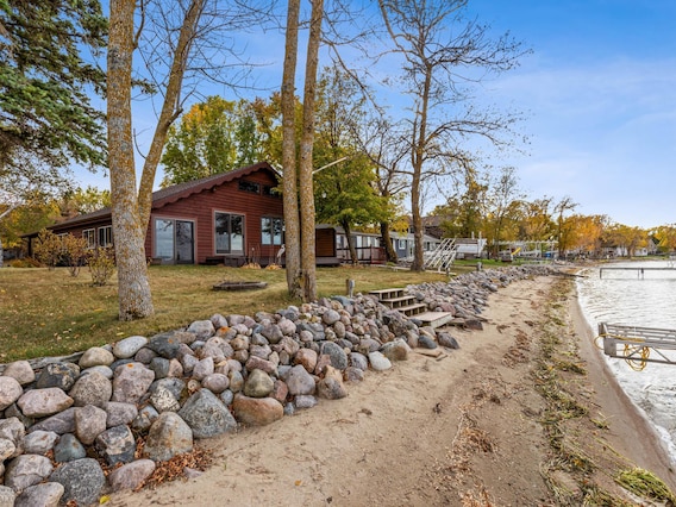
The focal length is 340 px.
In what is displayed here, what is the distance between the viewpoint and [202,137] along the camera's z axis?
29.1 metres

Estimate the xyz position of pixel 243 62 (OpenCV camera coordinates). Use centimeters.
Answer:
(-164, -331, 588)

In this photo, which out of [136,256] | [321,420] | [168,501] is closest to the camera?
[168,501]

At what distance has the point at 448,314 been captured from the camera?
7.70m

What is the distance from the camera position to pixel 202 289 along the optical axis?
7820 mm

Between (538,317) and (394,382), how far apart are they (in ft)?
24.0

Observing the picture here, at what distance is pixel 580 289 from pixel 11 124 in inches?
956

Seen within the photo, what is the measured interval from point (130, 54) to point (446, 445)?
255 inches

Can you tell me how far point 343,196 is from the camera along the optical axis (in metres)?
16.6

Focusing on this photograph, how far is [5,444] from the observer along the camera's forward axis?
2.53 metres

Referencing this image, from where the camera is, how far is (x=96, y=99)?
7455mm

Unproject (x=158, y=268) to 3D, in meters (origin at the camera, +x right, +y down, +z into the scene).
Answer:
(-6.42, 0.54, 12.20)

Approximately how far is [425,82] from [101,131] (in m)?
11.3

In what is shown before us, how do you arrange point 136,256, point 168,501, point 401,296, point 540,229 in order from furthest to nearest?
point 540,229, point 401,296, point 136,256, point 168,501

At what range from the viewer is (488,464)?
308cm

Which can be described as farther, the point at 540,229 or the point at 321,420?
the point at 540,229

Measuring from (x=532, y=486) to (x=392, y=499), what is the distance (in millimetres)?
1236

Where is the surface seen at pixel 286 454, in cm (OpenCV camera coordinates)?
(-47, 182, 308)

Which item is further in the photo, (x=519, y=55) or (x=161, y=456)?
(x=519, y=55)

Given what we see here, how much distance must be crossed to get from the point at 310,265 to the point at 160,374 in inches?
135

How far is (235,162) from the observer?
97.3 feet

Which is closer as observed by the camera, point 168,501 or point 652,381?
point 168,501

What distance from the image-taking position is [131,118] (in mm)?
4914
